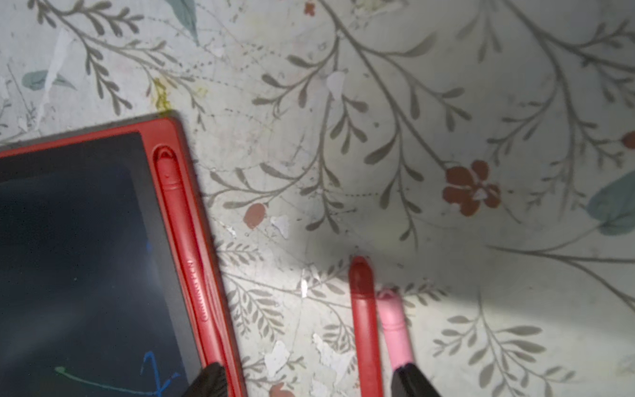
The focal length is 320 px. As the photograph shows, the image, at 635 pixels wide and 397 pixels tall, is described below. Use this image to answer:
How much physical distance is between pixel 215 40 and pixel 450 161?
0.091 metres

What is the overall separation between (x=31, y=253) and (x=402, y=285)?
0.541 feet

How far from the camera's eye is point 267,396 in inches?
5.69

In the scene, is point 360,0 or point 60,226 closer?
point 360,0

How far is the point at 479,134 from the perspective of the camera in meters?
0.106

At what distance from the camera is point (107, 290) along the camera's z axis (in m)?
0.142

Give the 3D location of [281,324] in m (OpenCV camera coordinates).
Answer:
(-0.015, 0.050, 0.135)

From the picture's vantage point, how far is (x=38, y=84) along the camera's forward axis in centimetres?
12.7

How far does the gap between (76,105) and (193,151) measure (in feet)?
0.168

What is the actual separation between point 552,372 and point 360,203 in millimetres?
94

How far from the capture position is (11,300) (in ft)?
0.500

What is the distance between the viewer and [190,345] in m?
0.140

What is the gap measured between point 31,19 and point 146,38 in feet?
0.159

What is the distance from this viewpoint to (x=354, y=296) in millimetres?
122

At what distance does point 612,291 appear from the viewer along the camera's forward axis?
110 mm

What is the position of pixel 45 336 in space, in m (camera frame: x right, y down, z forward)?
(-0.133, 0.063, 0.154)

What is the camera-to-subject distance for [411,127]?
0.108 m

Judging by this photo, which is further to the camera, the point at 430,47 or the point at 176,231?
the point at 176,231

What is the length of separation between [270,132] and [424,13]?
62 mm

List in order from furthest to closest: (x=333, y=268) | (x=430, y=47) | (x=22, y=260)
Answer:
(x=22, y=260), (x=333, y=268), (x=430, y=47)

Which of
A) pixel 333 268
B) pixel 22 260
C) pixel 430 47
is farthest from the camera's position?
pixel 22 260

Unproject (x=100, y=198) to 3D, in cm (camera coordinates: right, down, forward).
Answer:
(-9.0, 0.0, 13.1)
